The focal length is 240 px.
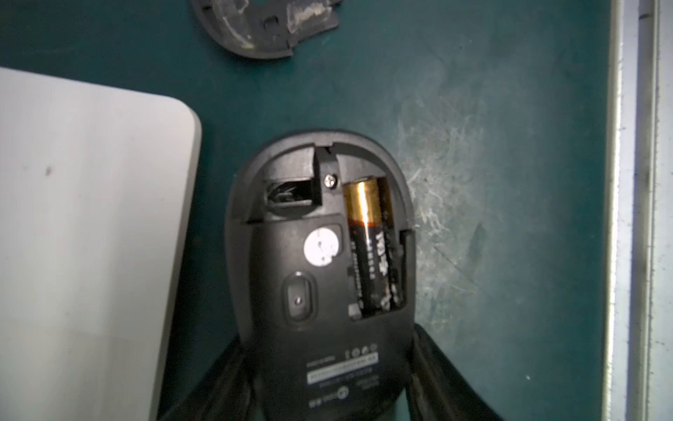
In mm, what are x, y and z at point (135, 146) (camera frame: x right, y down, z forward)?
(-74, -20, 88)

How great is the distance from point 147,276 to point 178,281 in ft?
0.034

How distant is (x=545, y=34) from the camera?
10.5cm

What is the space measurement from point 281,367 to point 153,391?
0.199ft

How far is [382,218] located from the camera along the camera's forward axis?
77 millimetres

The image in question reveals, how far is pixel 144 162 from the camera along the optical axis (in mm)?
88

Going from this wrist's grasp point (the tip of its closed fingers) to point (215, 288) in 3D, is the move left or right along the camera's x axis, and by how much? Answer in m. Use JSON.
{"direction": "left", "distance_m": 0.047}

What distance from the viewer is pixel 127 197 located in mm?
88

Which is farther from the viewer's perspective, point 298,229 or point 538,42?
point 538,42

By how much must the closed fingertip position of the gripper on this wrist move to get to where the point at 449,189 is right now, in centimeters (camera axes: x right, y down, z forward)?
(4.9, -5.6, 0.5)

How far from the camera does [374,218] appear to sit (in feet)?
0.246

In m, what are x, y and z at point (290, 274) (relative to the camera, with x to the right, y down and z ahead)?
(-0.012, 0.018, 0.065)

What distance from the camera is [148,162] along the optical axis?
88 mm

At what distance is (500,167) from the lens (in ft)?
0.334

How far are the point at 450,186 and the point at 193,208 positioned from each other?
0.351ft

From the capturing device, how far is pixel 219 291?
0.094m

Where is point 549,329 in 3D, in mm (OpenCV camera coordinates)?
(93, 51, 101)

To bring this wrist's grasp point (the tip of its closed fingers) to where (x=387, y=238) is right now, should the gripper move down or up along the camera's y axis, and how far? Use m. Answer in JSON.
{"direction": "up", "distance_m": 0.040}

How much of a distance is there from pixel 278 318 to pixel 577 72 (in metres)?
0.155

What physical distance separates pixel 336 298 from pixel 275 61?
90mm

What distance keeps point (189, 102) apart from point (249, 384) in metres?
0.098

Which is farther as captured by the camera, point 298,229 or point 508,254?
point 508,254

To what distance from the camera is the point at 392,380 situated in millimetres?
75

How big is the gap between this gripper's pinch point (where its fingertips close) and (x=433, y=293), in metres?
0.045

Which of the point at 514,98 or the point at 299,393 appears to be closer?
the point at 299,393
